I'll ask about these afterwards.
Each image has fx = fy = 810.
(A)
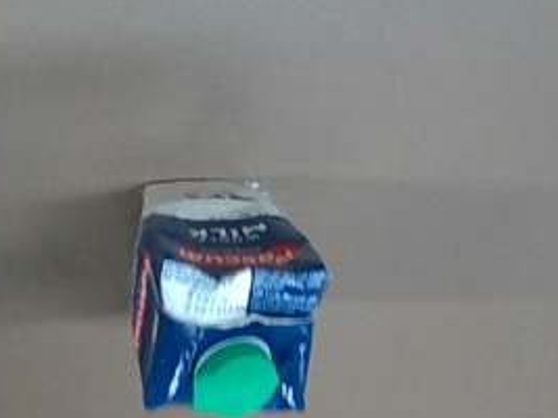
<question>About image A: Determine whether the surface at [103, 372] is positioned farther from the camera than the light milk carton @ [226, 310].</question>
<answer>Yes.</answer>
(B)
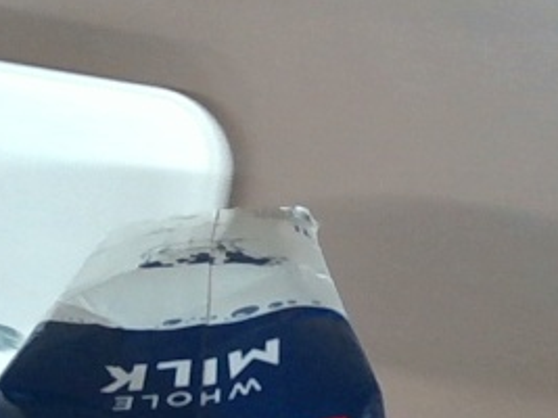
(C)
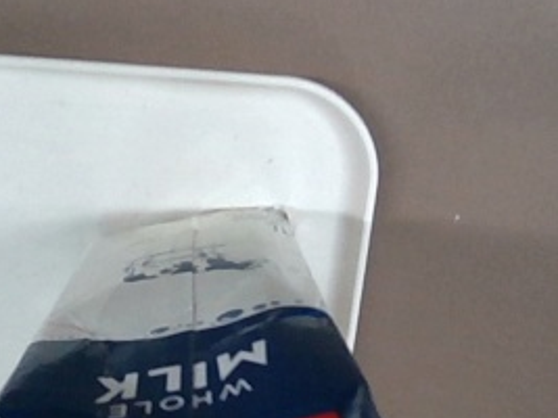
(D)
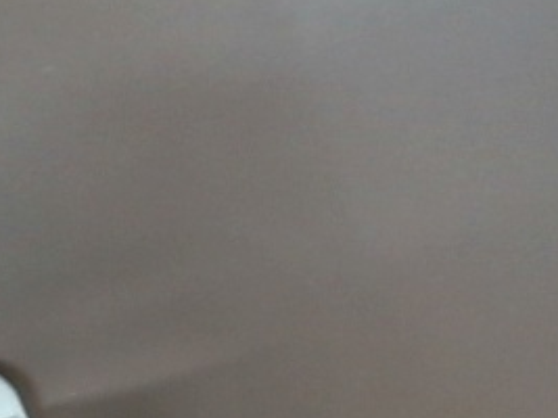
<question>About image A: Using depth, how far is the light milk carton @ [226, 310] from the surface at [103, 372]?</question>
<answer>24.1 centimeters.</answer>
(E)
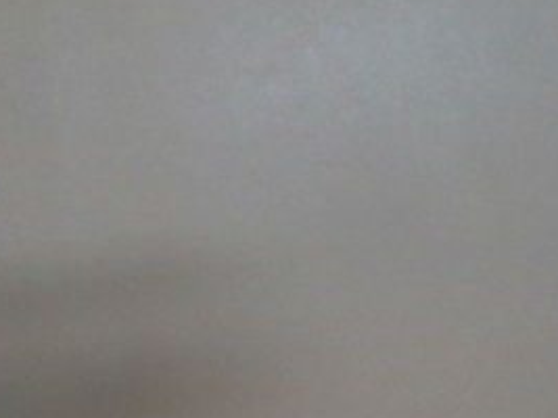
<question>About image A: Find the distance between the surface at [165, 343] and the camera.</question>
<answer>30.8 centimeters.</answer>
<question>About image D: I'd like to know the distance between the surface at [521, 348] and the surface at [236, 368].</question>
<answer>19.4 centimeters.</answer>
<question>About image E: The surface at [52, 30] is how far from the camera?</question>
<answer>59.3 centimeters.</answer>
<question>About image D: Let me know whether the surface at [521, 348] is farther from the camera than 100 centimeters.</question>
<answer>No.</answer>
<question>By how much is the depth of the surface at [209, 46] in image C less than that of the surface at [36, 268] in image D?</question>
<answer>26.1 centimeters.</answer>
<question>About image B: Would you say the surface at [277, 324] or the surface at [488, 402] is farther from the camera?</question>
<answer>The surface at [488, 402].</answer>
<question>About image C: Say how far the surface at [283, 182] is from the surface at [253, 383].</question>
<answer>14.3 centimeters.</answer>
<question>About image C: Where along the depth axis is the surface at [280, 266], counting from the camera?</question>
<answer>20.8 centimeters.</answer>
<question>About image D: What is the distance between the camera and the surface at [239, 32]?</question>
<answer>49.9 centimeters.</answer>
